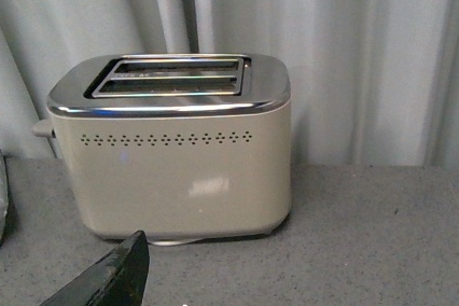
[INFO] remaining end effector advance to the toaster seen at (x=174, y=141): 291mm.
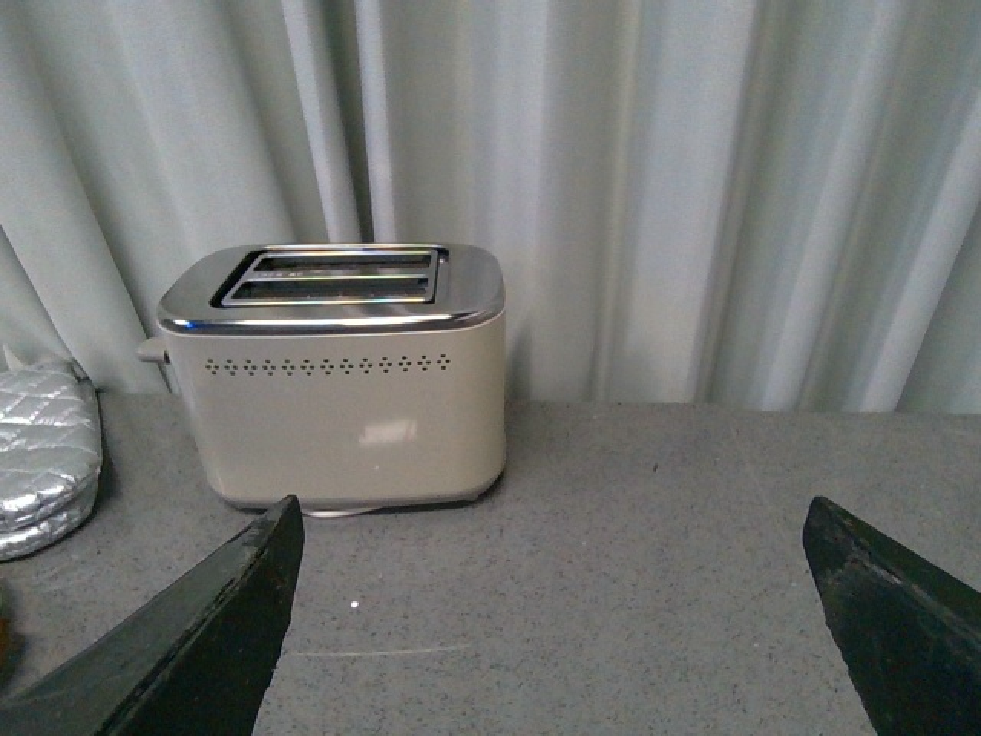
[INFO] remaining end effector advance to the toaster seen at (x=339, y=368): 289mm.
